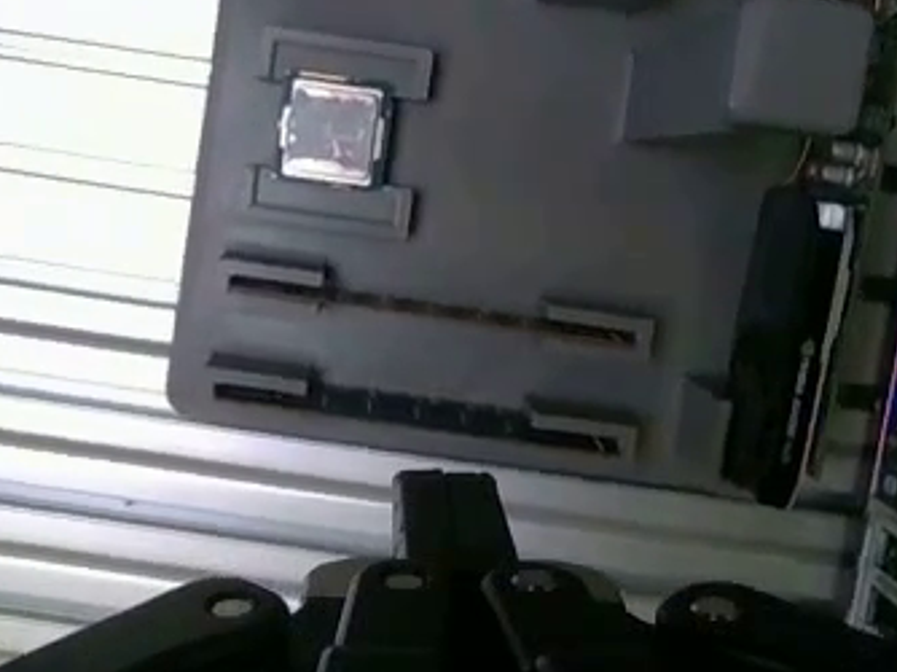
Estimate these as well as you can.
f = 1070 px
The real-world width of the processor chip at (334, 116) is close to 3.5 cm.
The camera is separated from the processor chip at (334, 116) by 35.3 cm.
